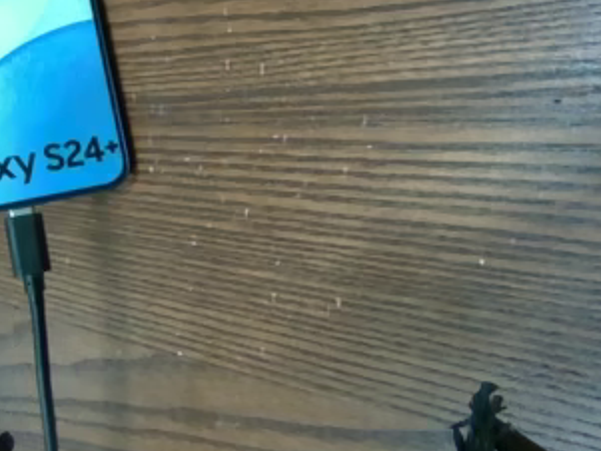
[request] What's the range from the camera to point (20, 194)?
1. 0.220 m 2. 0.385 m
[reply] 1.
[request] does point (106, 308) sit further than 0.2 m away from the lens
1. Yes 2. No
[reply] 1.
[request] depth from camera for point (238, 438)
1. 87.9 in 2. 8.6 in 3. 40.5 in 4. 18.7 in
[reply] 2.
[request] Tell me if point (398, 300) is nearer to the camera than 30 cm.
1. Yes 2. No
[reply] 1.
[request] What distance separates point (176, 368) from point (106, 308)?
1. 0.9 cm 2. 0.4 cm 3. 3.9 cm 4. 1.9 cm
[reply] 3.
